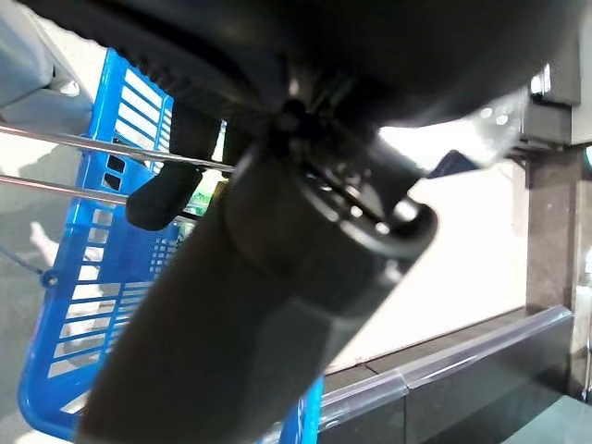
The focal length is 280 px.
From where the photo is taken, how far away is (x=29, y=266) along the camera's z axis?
15.97 inches

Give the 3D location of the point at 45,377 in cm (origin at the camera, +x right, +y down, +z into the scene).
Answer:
(-22.8, 13.0, 24.5)

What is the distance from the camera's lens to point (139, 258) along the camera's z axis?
32.1 cm

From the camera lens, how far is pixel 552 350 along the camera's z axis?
0.86 metres

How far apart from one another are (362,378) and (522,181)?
938mm

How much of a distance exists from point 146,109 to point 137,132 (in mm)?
30

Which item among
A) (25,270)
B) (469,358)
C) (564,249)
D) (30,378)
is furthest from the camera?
(564,249)

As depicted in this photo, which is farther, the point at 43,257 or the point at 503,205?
the point at 503,205

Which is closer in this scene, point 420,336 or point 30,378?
point 30,378

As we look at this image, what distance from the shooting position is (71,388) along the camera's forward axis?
26.5cm

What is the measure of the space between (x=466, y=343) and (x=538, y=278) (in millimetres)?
543

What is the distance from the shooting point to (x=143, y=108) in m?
0.30

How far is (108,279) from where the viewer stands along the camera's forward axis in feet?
0.95

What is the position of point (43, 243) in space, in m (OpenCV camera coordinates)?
(-0.383, 0.014, 0.413)

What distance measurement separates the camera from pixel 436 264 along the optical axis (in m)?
0.81

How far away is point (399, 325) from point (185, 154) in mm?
759

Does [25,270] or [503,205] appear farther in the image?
[503,205]

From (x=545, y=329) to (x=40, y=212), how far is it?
1256 millimetres

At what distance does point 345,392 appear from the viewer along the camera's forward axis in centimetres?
54.4

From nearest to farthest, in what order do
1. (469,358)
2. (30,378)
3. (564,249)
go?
(30,378)
(469,358)
(564,249)

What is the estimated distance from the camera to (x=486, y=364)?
2.292 feet

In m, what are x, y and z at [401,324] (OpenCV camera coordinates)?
(0.281, 0.243, 0.752)

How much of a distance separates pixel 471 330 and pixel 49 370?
98.2 centimetres
